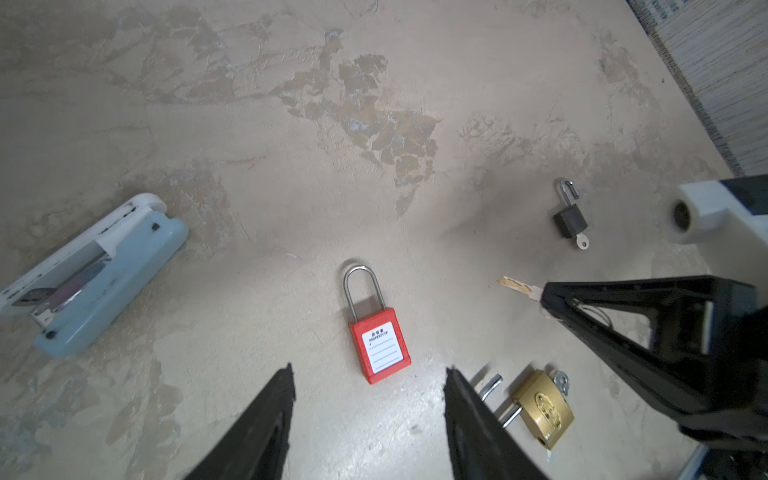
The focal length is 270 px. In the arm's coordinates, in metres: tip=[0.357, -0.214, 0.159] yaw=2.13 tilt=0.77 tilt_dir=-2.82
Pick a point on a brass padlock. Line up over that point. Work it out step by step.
Brass padlock: pixel (548, 415)
Spot straight below the gripper: (328, 344)
Offset right in the picture ≈ 0.201 m
Offset up in the picture ≈ -0.062 m
Picture right, in the arm's axes = (cos(yaw), sin(yaw)) = (cos(2.13), sin(2.13)) = (-0.531, 0.848)
Picture up, in the arm's axes = (-sin(yaw), cos(yaw)) = (-0.848, -0.531)
Move = offset right · picture right + offset up · picture up = 0.201 · (-0.531, 0.848) + (-0.062) · (-0.848, -0.531) = (-0.054, 0.203) m
Goal = tip + move = (0.357, -0.214) + (-0.054, 0.203) = (0.303, -0.011) m
Distance to move = √((-0.054)² + 0.203²) = 0.210 m
Lined up already (within 0.02 m)? 0.210 ≥ 0.02, so no
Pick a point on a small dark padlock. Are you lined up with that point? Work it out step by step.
Small dark padlock: pixel (569, 221)
Spot straight below the gripper: (328, 344)
Offset right in the picture ≈ 0.267 m
Offset up in the picture ≈ 0.116 m
Picture right, in the arm's axes = (cos(yaw), sin(yaw)) = (cos(2.13), sin(2.13)) = (-0.531, 0.848)
Picture up, in the arm's axes = (-sin(yaw), cos(yaw)) = (-0.848, -0.531)
Move = offset right · picture right + offset up · picture up = 0.267 · (-0.531, 0.848) + 0.116 · (-0.848, -0.531) = (-0.240, 0.165) m
Goal = tip + move = (0.357, -0.214) + (-0.240, 0.165) = (0.117, -0.049) m
Distance to move = √((-0.240)² + 0.165²) = 0.291 m
Lined up (within 0.02 m)? 0.291 ≥ 0.02, so no
